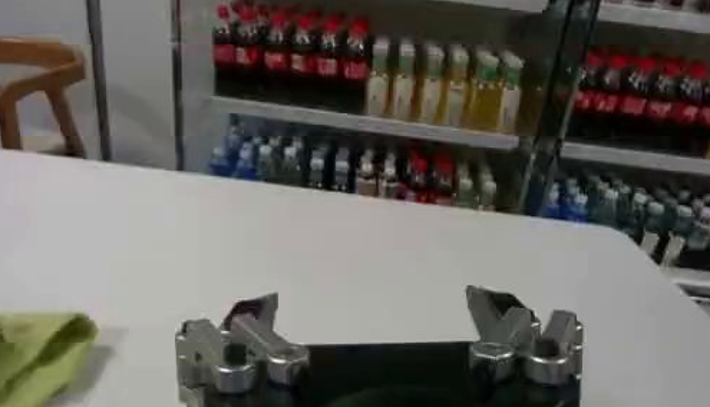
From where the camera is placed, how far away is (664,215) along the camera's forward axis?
1.35 metres

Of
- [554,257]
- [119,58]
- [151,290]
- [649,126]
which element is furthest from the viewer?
[119,58]

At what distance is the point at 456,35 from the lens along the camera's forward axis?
1.54 m

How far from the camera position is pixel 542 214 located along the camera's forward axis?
1284 mm

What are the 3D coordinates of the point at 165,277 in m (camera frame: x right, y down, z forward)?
(-0.165, 0.064, 0.416)

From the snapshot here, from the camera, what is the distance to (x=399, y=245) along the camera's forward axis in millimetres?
514

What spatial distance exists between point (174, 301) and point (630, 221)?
4.471ft

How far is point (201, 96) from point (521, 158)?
0.89 metres

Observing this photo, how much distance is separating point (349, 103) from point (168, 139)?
102.2cm

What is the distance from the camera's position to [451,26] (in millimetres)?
1532

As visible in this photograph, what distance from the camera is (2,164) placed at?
60.2 cm

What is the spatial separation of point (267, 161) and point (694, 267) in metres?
1.30

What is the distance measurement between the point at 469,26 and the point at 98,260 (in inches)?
55.09

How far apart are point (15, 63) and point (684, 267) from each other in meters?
2.32

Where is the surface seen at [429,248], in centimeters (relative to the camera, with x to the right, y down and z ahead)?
(8.1, 4.9, 51.5)

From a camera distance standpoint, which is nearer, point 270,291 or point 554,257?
point 270,291

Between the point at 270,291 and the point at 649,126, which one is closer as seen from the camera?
the point at 270,291

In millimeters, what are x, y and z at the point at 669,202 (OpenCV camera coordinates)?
(926, -2, 1370)

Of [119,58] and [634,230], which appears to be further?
[119,58]

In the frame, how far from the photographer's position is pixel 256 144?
147.3 cm

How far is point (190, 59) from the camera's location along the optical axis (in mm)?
1248

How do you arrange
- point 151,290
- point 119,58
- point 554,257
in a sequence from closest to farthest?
point 151,290 → point 554,257 → point 119,58

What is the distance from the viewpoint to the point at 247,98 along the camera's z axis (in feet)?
4.35
